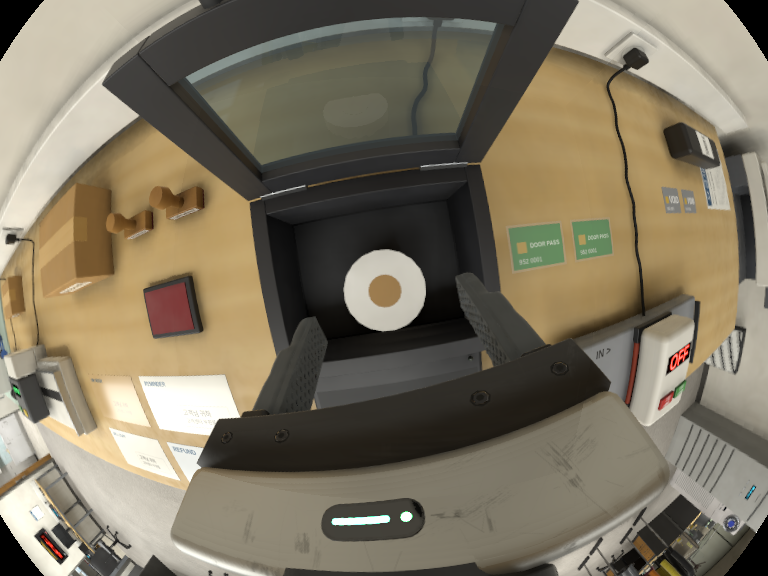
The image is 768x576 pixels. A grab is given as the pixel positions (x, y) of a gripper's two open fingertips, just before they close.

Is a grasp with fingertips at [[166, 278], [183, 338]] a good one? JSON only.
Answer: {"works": true}

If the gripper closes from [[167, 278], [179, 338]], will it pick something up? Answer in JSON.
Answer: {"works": true}

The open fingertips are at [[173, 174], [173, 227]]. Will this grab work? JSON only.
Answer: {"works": true}

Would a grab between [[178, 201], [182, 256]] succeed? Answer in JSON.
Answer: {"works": false, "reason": "finger_hits_object"}

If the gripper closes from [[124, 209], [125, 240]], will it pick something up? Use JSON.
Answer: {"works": true}

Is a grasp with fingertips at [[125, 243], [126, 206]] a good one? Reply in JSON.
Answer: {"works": true}

